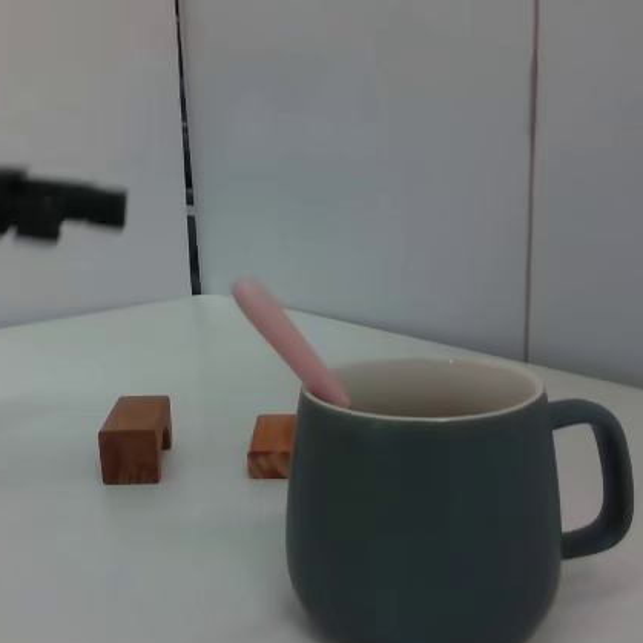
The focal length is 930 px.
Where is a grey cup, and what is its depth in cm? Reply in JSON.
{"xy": [428, 510], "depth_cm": 27.8}
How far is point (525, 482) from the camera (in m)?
0.284
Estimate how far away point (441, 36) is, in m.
0.649
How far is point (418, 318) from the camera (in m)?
0.726
